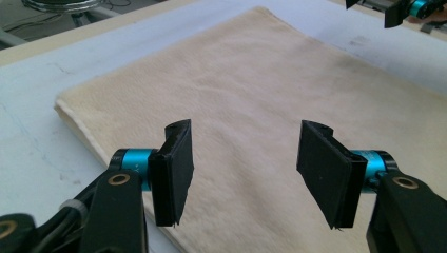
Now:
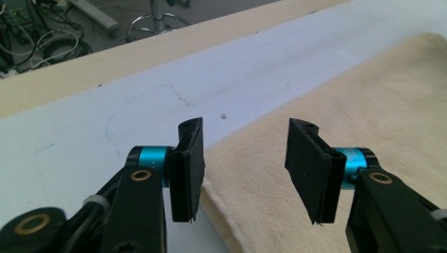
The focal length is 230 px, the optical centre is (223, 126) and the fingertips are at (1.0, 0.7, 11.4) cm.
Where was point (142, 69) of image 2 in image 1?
[32, 56]
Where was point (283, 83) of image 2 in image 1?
[148, 51]
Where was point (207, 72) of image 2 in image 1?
[87, 51]
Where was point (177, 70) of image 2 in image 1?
[62, 53]
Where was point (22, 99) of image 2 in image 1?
out of view
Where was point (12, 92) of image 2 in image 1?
out of view
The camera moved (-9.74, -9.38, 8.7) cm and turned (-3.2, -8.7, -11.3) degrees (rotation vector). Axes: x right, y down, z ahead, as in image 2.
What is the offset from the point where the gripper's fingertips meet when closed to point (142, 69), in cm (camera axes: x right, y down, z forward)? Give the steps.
Match in image 1: (32, 56)
Lens distortion: small
Corrected for the turn = (32, 56) rotated by (3.2, 8.7, 11.3) degrees = (98, 19)
Disparity in y = 19 - 69 = -50 px
Pixels from centre = 19 - 126 = -107 px
Depth = (focal length * move down - pixels from centre * move ahead) / disparity = (230 * (-9.38) - (-107) * 8.7) / (-50) = (-2157.4 - (-930.9)) / (-50) = -1226.5 / (-50) = 24.5 cm
Right of the camera = (x - centre x) * depth / focal length = (142 - 223) * 24.5 / 230 = -8.6 cm
Down from the camera = (y - centre y) * depth / focal length = (69 - 126) * 24.5 / 230 = -6.1 cm
Offset = (right, down, depth) - fingertips = (-8.6, -6.1, 24.5) - (1.0, 0.7, 11.4) = (-9.6, -6.8, 13.1) cm
Between the fingers? no
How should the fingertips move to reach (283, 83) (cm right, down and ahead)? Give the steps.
Match in image 1: (148, 51)
Lens distortion: small
Corrected for the turn = (148, 51) rotated by (3.2, 8.7, 11.3) degrees = (201, 29)
Disparity in x = 201 - 283 = -82 px
Pixels from centre = 201 - 223 = -22 px
Depth = (focal length * move right - pixels from centre * move ahead) / disparity = (230 * (-9.74) - (-22) * 8.7) / (-82) = (-2240.2 - (-191.4)) / (-82) = -2048.8 / (-82) = 25.0 cm
Right of the camera = (x - centre x) * depth / focal length = (283 - 223) * 25.0 / 230 = 6.5 cm
Down from the camera = (y - centre y) * depth / focal length = (83 - 126) * 25.0 / 230 = -4.7 cm
Offset = (right, down, depth) - fingertips = (6.5, -4.7, 25.0) - (1.0, 0.7, 11.4) = (5.5, -5.4, 13.6) cm
Between the fingers? no
